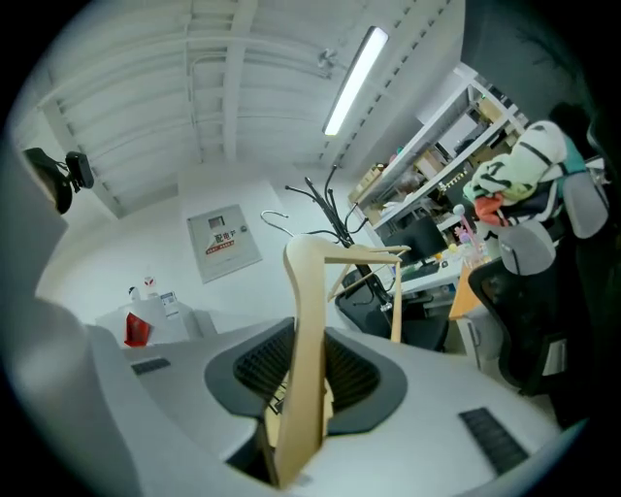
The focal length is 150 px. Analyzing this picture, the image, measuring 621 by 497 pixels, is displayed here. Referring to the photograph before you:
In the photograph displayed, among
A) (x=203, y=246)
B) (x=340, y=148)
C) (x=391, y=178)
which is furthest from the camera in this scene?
(x=340, y=148)

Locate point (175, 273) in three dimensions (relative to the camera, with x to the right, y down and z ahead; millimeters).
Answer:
(-997, 199, 841)

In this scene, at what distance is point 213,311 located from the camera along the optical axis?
2.792 ft

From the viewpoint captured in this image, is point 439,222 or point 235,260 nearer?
point 235,260

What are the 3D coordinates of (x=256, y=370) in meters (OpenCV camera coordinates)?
(-0.029, 0.067, 0.063)

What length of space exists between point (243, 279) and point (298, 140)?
187.8cm

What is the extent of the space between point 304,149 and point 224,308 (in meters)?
2.22

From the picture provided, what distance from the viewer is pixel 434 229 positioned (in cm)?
107.8

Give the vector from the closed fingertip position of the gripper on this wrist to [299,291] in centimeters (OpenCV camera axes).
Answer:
(-0.2, -1.6, 0.8)

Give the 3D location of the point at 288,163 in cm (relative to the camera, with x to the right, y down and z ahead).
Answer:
(-33.0, -124.6, 202.1)

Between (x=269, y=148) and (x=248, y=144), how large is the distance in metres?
0.28

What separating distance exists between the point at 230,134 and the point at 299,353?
1.69m

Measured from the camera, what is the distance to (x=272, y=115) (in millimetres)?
1260

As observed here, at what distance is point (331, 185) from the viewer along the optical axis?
215.0 cm

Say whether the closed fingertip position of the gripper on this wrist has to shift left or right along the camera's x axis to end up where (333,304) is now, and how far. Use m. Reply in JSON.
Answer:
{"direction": "right", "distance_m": 0.200}

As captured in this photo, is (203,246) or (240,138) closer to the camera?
(203,246)

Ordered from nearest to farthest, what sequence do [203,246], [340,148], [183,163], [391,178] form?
[203,246] → [183,163] → [391,178] → [340,148]

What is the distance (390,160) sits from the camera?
1.50 meters

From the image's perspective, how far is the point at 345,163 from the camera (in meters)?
2.49

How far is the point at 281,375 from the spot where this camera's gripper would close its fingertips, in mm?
47

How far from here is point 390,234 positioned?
2.09 meters

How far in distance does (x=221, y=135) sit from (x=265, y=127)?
1.613 ft

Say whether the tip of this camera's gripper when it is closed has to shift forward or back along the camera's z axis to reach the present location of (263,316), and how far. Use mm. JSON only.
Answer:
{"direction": "forward", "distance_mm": 850}

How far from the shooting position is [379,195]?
7.323ft

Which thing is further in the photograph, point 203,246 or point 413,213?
point 413,213

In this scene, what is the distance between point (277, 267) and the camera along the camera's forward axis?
115.1cm

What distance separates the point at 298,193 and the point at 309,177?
443 millimetres
